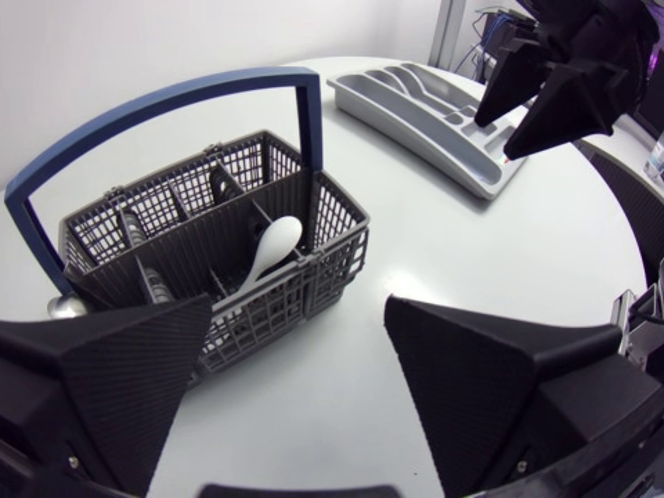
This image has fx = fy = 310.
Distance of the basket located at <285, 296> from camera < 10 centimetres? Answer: No
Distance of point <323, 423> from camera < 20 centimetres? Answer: No
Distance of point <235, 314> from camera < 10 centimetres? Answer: No
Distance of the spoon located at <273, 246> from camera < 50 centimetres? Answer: Yes
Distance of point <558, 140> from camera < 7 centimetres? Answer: No
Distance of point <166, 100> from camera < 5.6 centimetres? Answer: No
